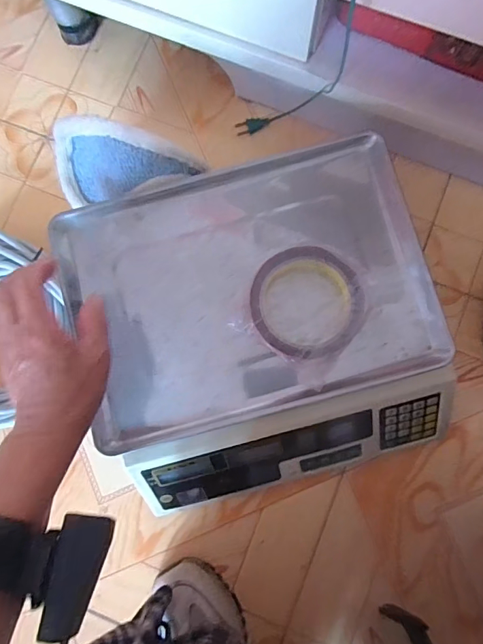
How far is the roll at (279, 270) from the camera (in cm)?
39.2
